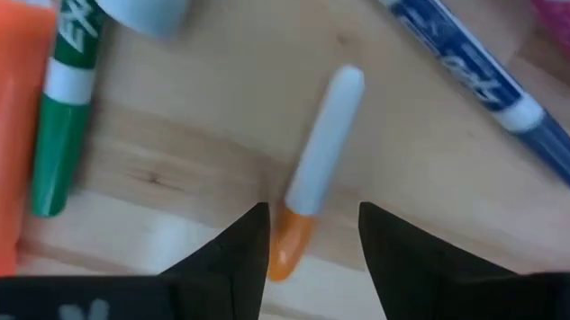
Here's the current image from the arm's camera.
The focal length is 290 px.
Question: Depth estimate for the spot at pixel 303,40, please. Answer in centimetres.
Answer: The depth is 8.3 centimetres.

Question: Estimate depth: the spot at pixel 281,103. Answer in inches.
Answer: Approximately 3.6 inches.

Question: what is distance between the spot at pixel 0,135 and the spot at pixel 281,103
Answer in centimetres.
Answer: Around 8.0 centimetres.

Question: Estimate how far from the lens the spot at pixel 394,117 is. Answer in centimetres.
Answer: Its depth is about 9.3 centimetres.

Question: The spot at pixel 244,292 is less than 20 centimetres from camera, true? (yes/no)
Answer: Yes.

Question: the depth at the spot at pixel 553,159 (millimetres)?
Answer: Its depth is about 97 millimetres.

